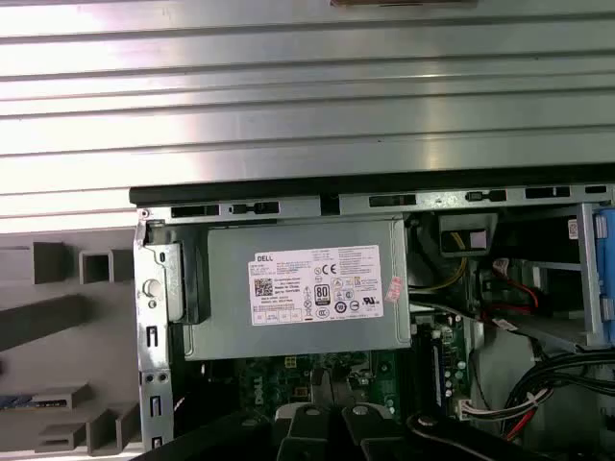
Prompt: Depth of the spot at pixel x=281, y=152 from the viewer? Tell me briefly.
Response: Measured from the camera, the spot at pixel x=281, y=152 is 38.7 centimeters away.

Prompt: Quick sanity check: the spot at pixel x=419, y=369 more than 56 centimeters out from the camera?
Response: Nope.

Prompt: Let me know the depth of the spot at pixel x=201, y=158. Tell me briefly.
Response: In camera coordinates, the spot at pixel x=201, y=158 has a depth of 38.5 centimeters.

Prompt: At what distance from the camera does the spot at pixel x=63, y=86 appear? Tell me briefly.
Response: Measured from the camera, the spot at pixel x=63, y=86 is 38.5 centimeters away.

Prompt: Does the spot at pixel x=378, y=211 appear deeper in the image than the spot at pixel x=308, y=118?
Response: Nope.

Prompt: What's the distance from my viewpoint to the spot at pixel x=519, y=187? Tell me briefly.
Response: The spot at pixel x=519, y=187 sits 21.9 centimeters from the camera.

